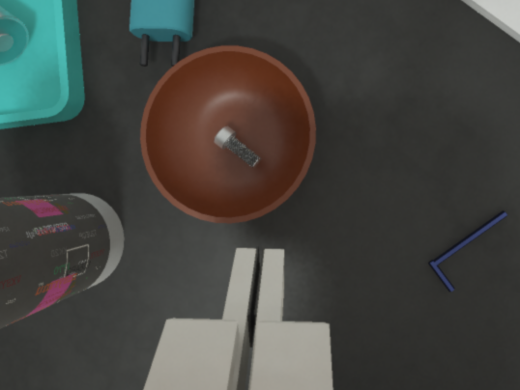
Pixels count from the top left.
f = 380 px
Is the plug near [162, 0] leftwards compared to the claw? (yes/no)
Yes.
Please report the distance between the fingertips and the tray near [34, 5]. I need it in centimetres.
About 23.9 cm.
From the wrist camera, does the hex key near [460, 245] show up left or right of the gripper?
Right.
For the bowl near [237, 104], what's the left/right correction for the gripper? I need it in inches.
1.1 in to the left.
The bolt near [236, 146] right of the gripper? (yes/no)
No.
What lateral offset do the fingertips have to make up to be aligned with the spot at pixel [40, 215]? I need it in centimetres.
11.0 cm to the left.
